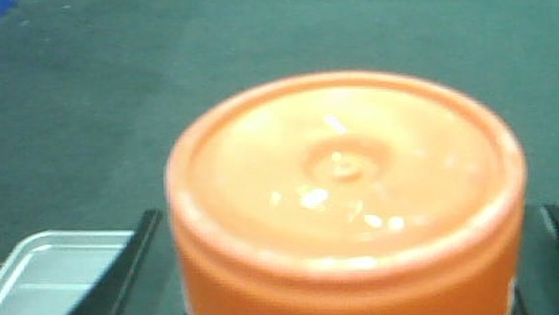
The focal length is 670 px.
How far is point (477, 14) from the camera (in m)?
0.906
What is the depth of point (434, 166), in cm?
8.4
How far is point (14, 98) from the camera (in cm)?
70.9
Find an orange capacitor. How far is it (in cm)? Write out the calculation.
Position in the image: (347, 203)
Edges: (176, 244), (517, 244)
Size in the image = 517 − 176 = 341 px
Actual size ≈ 4.0 cm
Distance = focal length × actual size / size in the image = 670 × 4.0 / 341 = 7.9 cm
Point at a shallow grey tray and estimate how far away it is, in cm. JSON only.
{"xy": [50, 271], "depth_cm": 38.9}
